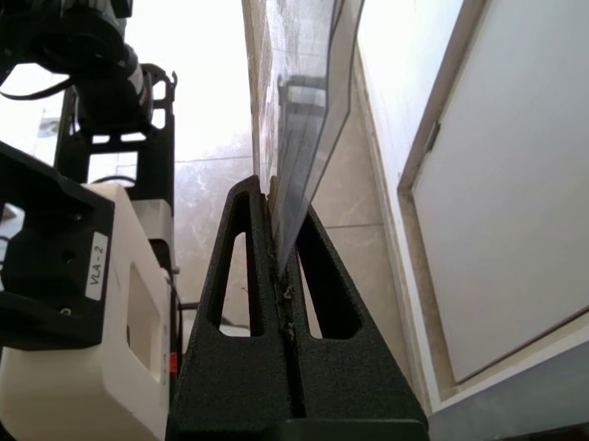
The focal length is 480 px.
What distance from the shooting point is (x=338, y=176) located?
1497 millimetres

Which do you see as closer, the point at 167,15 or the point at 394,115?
the point at 394,115

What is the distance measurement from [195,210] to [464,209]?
0.805 metres

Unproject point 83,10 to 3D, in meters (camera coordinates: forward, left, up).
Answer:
(0.438, 0.207, 0.207)

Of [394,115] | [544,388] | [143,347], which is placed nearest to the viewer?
[544,388]

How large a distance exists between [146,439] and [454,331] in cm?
78.7

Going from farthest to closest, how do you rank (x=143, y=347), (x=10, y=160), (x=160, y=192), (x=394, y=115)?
(x=394, y=115)
(x=160, y=192)
(x=143, y=347)
(x=10, y=160)

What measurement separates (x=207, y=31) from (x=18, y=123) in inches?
30.48

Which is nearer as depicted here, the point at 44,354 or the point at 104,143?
the point at 44,354

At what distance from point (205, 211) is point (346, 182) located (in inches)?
17.29

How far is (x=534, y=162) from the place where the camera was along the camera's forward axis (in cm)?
69.7

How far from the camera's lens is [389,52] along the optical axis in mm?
1339

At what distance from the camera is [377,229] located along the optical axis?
4.701 ft

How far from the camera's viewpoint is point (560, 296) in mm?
652

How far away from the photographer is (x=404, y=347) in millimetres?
1298

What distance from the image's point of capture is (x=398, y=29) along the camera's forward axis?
48.55 inches

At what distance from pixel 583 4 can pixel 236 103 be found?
1173 millimetres

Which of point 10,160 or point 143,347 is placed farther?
point 143,347

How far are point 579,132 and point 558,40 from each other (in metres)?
0.124

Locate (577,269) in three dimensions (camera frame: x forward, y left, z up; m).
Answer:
(0.612, -0.330, -0.058)

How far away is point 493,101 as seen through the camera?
816 millimetres

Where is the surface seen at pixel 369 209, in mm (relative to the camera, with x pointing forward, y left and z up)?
(1448, -212, 32)

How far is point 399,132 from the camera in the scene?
1267mm
